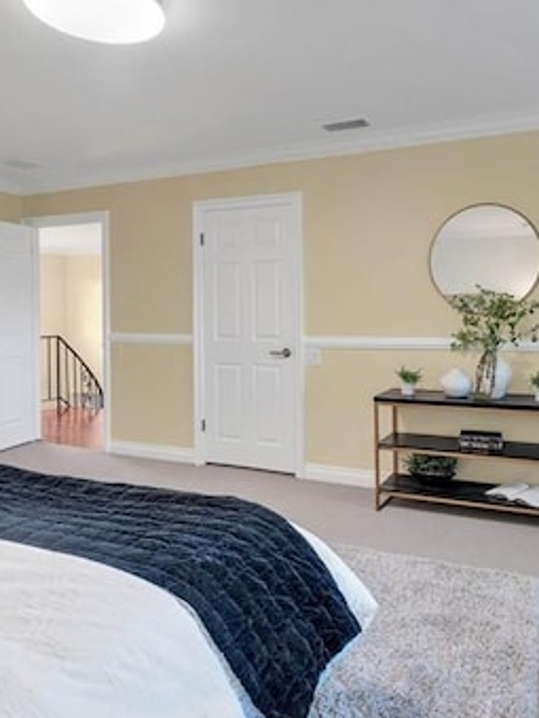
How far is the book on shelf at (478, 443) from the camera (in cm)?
339.9
